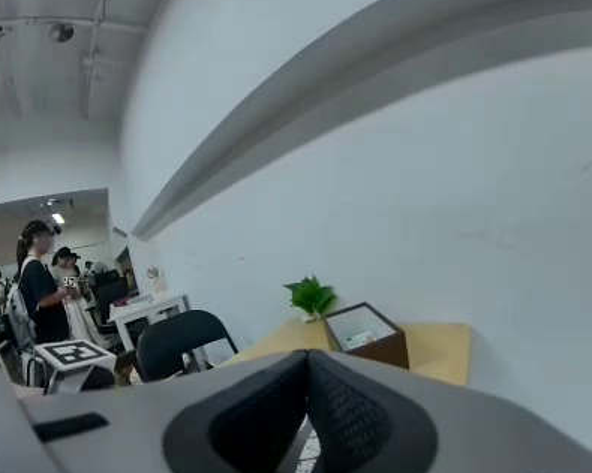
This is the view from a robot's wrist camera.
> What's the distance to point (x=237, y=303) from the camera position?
1.22 metres
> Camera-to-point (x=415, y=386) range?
0.07 metres
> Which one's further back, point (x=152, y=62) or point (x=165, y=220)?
point (x=165, y=220)
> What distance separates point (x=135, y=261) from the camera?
2.65 metres
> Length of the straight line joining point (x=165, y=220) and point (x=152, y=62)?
1.32 metres
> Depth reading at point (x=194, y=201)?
1.39 metres
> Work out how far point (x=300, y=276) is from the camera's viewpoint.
0.85 metres
